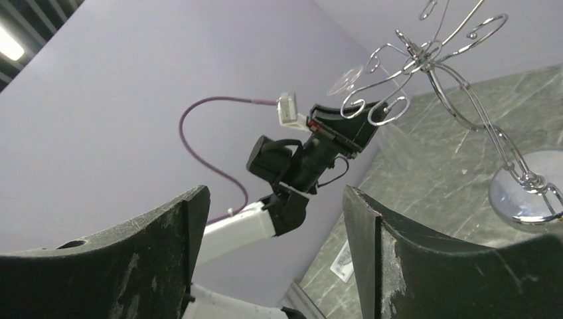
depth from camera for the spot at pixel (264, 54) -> 32.0 inches
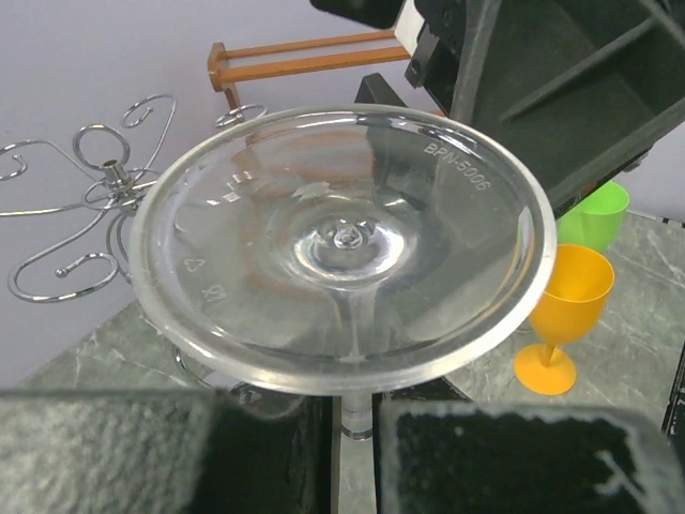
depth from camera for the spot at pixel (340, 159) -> 3.6 inches
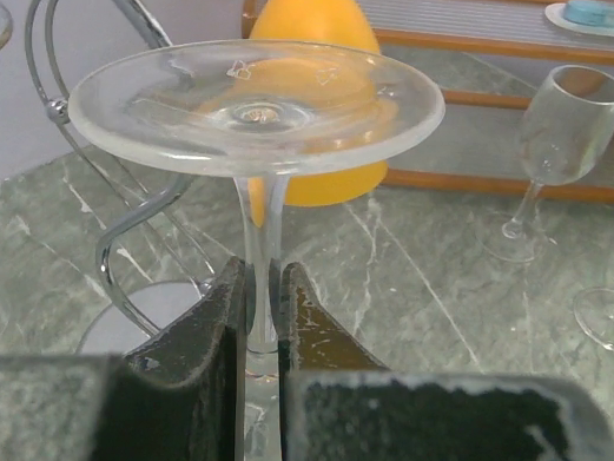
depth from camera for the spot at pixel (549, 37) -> 19.7 inches
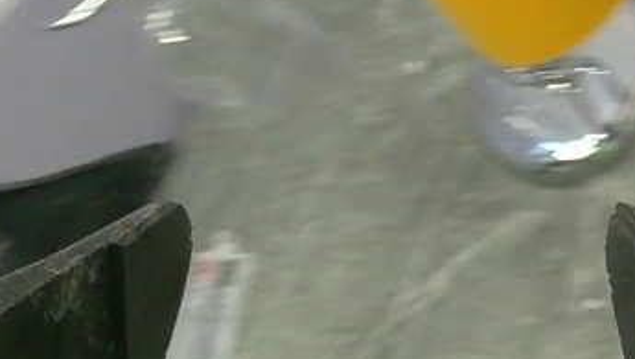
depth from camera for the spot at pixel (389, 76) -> 26.1 inches
